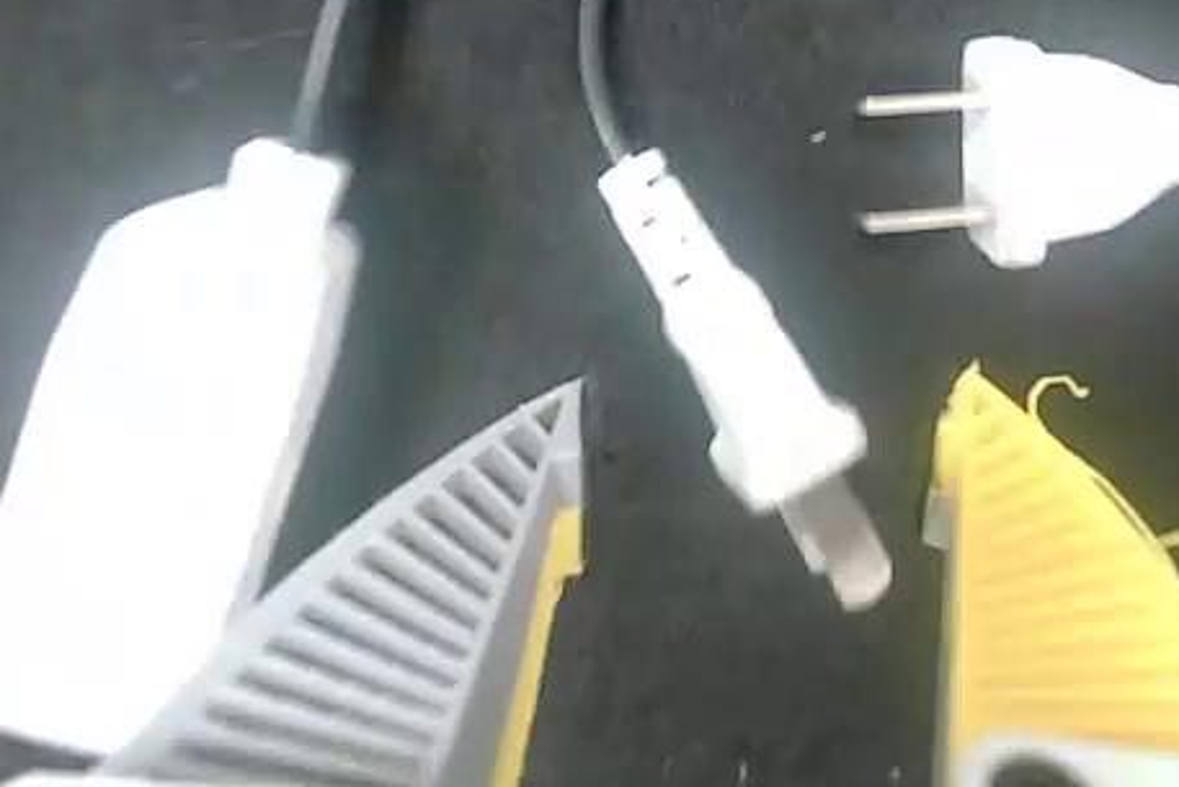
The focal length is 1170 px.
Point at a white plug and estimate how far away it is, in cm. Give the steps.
Position in the image: (1071, 140)
Edge pixels: (1068, 237), (1099, 59)
Apparent span = √((1099 - 1068)² + (237 - 59)²) = 181 px
Real span ≈ 1.9 cm
Depth = focal length · real span / apparent span = 1170 · 1.9 / 181 = 12.3 cm
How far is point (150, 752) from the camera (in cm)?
7.7
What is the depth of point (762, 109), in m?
0.123
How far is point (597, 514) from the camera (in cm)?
13.4
